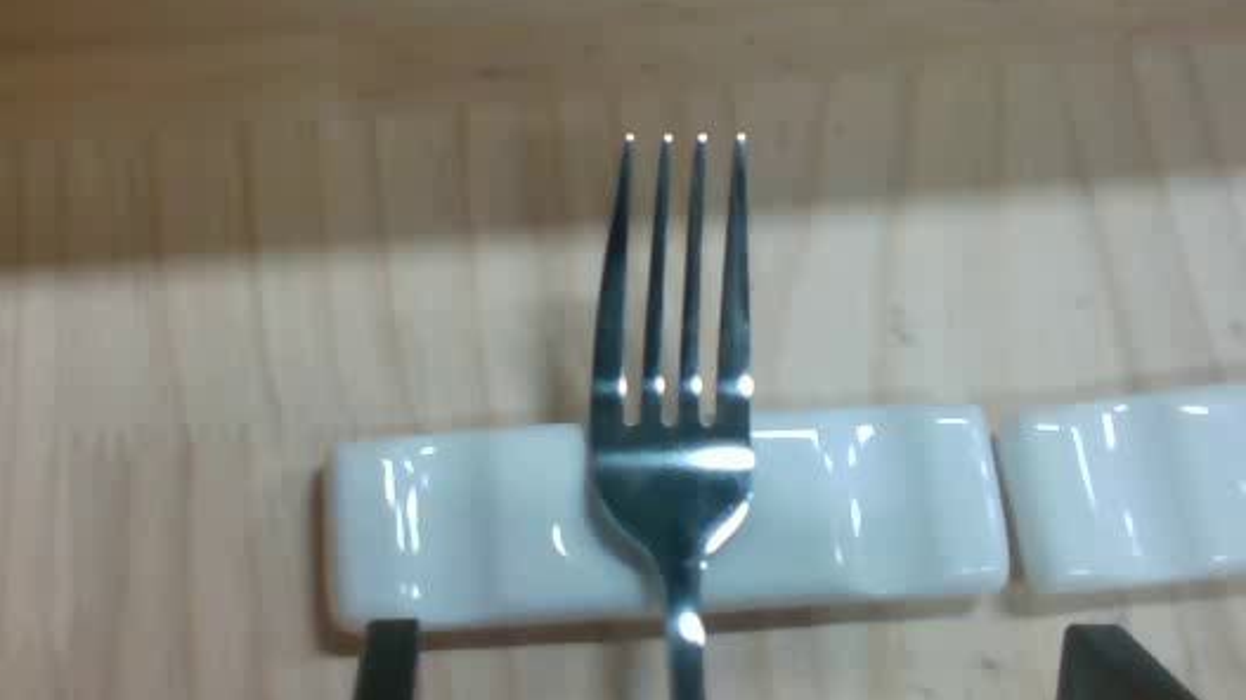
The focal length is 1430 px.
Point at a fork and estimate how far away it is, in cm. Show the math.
Pixel: (670, 481)
Edges: (608, 515), (745, 515)
Size in pixels = 745 - 608 = 137 px
Actual size ≈ 2.3 cm
Depth = focal length · actual size / size in pixels = 1430 · 2.3 / 137 = 24.0 cm
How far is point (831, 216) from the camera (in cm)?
27.2
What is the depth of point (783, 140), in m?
0.277
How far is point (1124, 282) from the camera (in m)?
0.269
